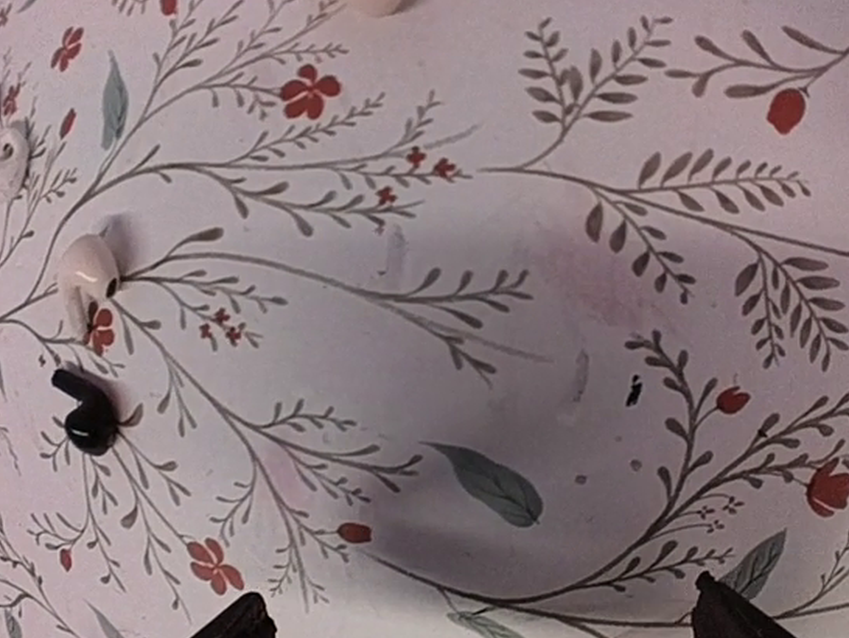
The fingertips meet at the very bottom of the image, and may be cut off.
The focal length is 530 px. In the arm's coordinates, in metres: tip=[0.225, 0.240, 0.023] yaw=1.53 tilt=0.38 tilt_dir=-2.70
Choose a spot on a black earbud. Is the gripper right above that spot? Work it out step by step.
Black earbud: at (90, 424)
Going straight down, the gripper lands at: (498, 581)
Error right in the picture ≈ -0.108 m
Error up in the picture ≈ 0.033 m
Picture right, in the arm's axes = (cos(yaw), sin(yaw)) = (cos(1.53), sin(1.53)) = (0.041, 0.999)
Picture up, in the arm's axes = (-sin(yaw), cos(yaw)) = (-0.999, 0.041)
Move = error right × picture right + error up × picture up = -0.108 × (0.041, 0.999) + 0.033 × (-0.999, 0.041) = (-0.037, -0.107) m
Goal = tip + move = (0.225, 0.240) + (-0.037, -0.107) = (0.188, 0.133) m
Length of the move = √((-0.037)² + (-0.107)²) = 0.113 m
Lined up (within 0.02 m)? 0.113 ≥ 0.02, so no
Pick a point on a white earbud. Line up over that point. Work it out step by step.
White earbud: at (87, 268)
Going straight down, the gripper lands at: (498, 581)
Error right in the picture ≈ -0.103 m
Error up in the picture ≈ 0.074 m
Picture right, in the arm's axes = (cos(yaw), sin(yaw)) = (cos(1.53), sin(1.53)) = (0.041, 0.999)
Picture up, in the arm's axes = (-sin(yaw), cos(yaw)) = (-0.999, 0.041)
Move = error right × picture right + error up × picture up = -0.103 × (0.041, 0.999) + 0.074 × (-0.999, 0.041) = (-0.078, -0.100) m
Goal = tip + move = (0.225, 0.240) + (-0.078, -0.100) = (0.147, 0.140) m
Length of the move = √((-0.078)² + (-0.100)²) = 0.127 m
Lined up to begin with (within 0.02 m)? 0.127 ≥ 0.02, so no
